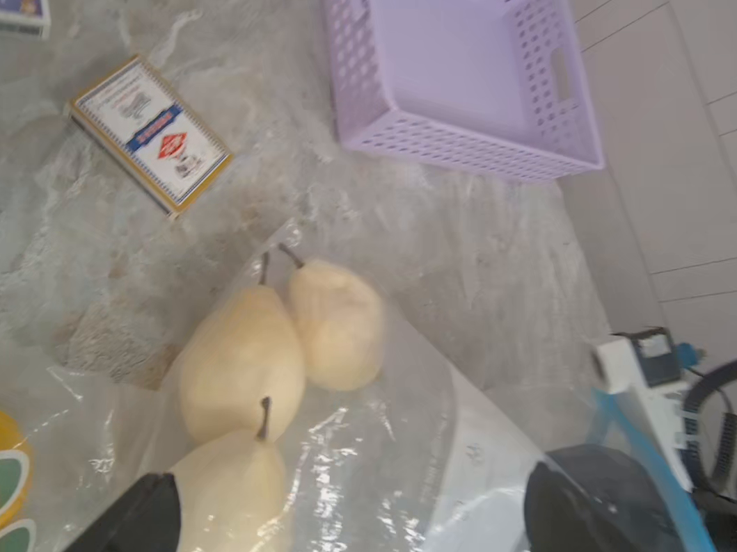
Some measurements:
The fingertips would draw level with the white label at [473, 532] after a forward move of 3.3 in.
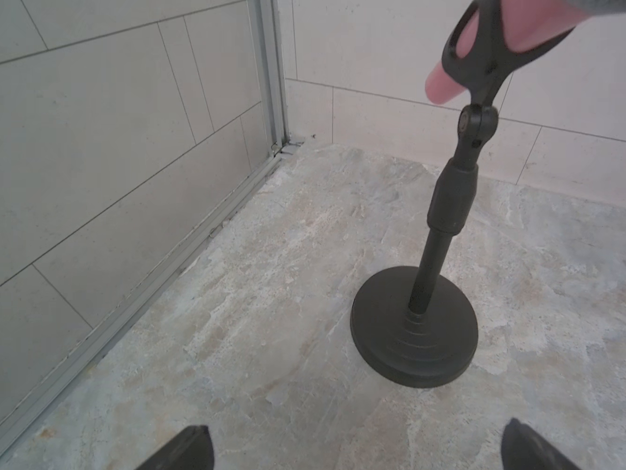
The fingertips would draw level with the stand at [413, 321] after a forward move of 5.8 in.
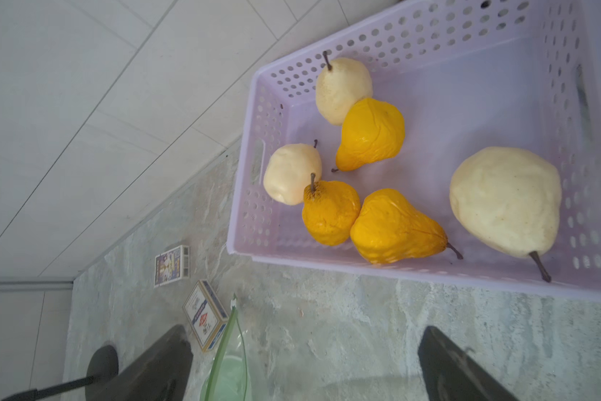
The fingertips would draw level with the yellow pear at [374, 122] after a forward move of 7.8 in.
